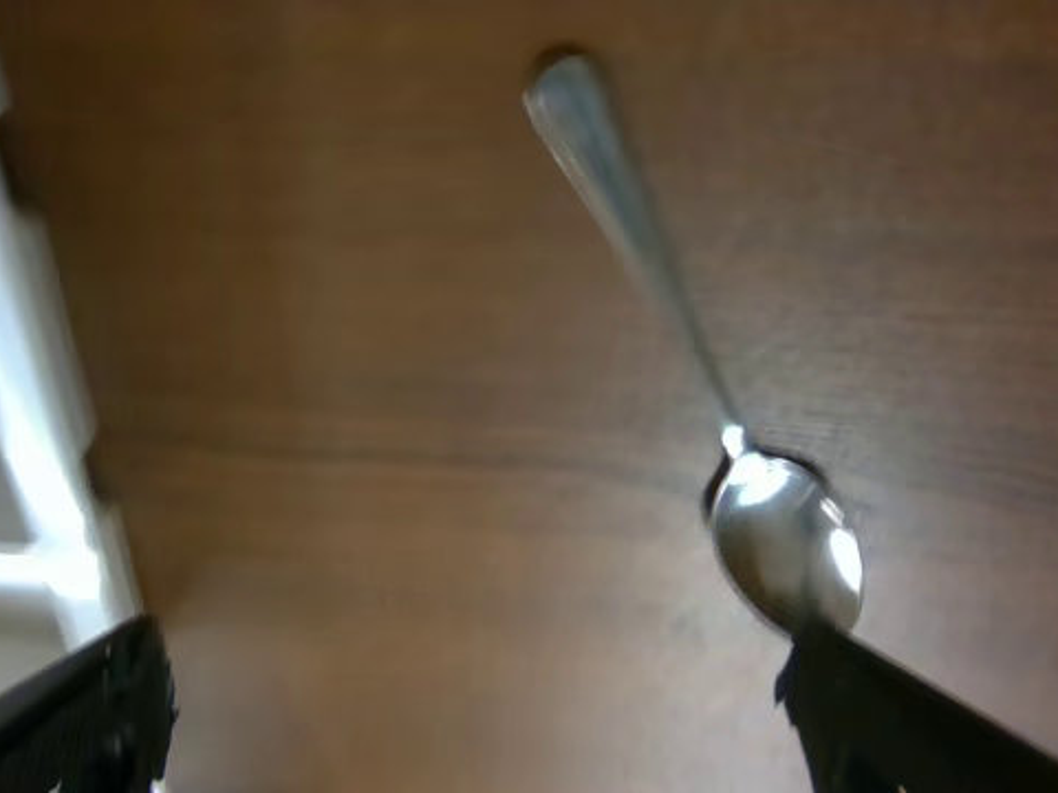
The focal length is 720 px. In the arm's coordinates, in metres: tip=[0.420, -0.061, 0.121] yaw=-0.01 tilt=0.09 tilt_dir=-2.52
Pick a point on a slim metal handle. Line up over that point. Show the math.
Slim metal handle: at (567, 109)
Where the gripper would land: (510, 309)
Gap right in the image ≈ 0.013 m
Gap up in the image ≈ 0.055 m
Image right, in the arm's axes = (cos(yaw), sin(yaw)) = (cos(-0.01), sin(-0.01)) = (1.000, -0.010)
Image up, in the arm's axes = (-sin(yaw), cos(yaw)) = (0.010, 1.000)
Move = gap right * image right + gap up * image up = 0.013 * (1.000, -0.010) + 0.055 * (0.010, 1.000) = (0.014, 0.055) m
Goal = tip + move = (0.420, -0.061) + (0.014, 0.055) = (0.434, -0.006) m
Length of the move = sqrt(0.014^2 + 0.055^2) = 0.057 m
Lined up to begin with (within 0.02 m)? 0.057 >= 0.02, so no
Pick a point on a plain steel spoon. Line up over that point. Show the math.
Plain steel spoon: at (787, 547)
Where the gripper would land: (510, 309)
Gap right in the image ≈ 0.093 m
Gap up in the image ≈ -0.078 m
Image right, in the arm's axes = (cos(yaw), sin(yaw)) = (cos(-0.01), sin(-0.01)) = (1.000, -0.010)
Image up, in the arm's axes = (-sin(yaw), cos(yaw)) = (0.010, 1.000)
Move = gap right * image right + gap up * image up = 0.093 * (1.000, -0.010) + (-0.078) * (0.010, 1.000) = (0.092, -0.079) m
Goal = tip + move = (0.420, -0.061) + (0.092, -0.079) = (0.512, -0.140) m
Length of the move = sqrt(0.092^2 + (-0.079)^2) = 0.121 m
Lined up to begin with (within 0.02 m)? 0.121 >= 0.02, so no
